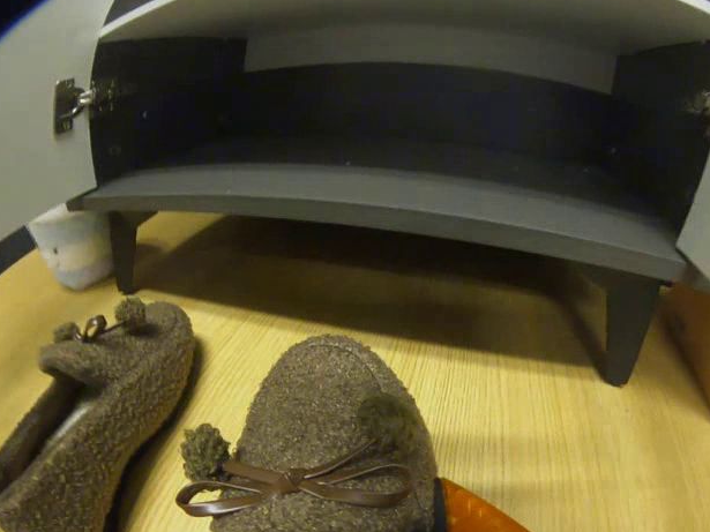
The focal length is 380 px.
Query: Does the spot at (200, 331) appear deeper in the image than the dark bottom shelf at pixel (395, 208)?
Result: Yes.
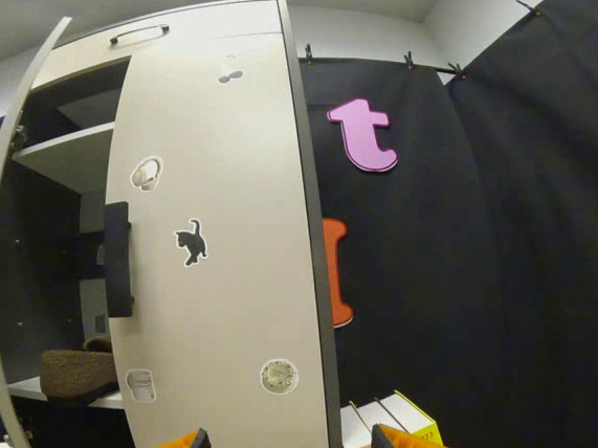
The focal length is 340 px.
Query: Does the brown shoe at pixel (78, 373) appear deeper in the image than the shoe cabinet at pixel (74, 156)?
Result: No.
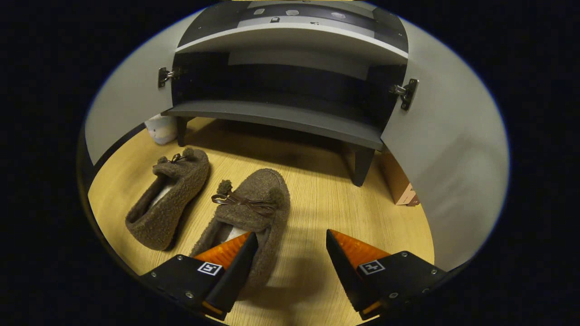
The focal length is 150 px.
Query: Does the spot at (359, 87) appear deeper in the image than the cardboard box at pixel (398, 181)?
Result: Yes.
